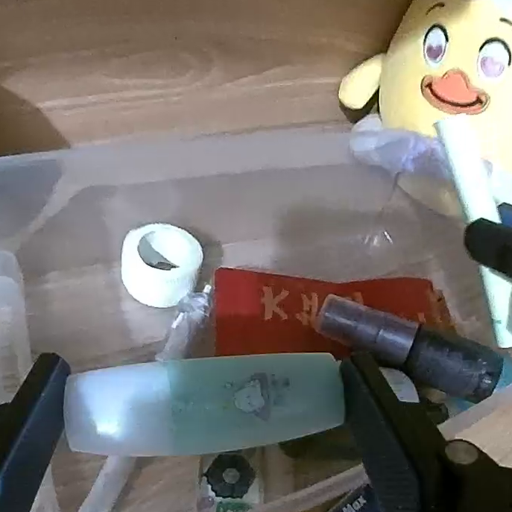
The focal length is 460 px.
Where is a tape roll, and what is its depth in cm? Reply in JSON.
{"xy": [162, 256], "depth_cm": 22.8}
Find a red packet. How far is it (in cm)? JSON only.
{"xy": [262, 311], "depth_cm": 21.2}
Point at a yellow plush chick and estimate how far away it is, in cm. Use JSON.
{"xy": [477, 48], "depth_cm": 23.5}
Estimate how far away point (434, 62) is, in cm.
26.2
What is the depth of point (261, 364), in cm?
11.0
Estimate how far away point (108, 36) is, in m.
0.26
